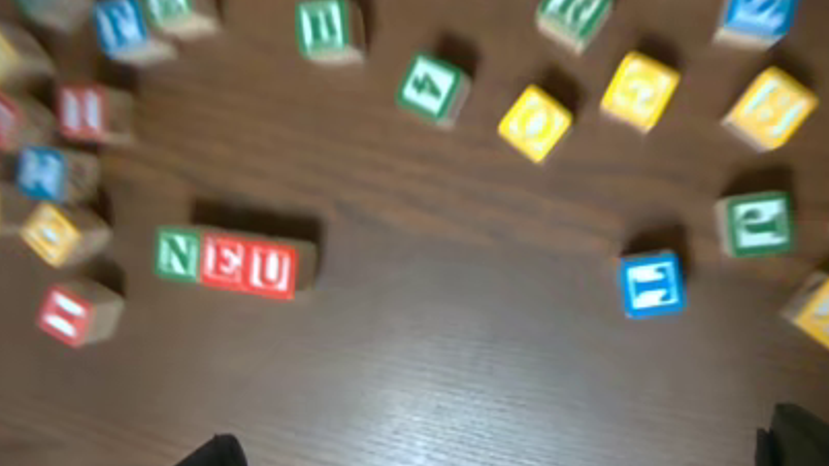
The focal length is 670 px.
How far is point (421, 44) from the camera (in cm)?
39.7
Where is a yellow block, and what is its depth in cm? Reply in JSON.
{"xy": [537, 122], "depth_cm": 35.9}
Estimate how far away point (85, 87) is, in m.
0.40
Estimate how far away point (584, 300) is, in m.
0.39
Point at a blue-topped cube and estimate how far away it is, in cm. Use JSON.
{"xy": [650, 283], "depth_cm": 35.3}
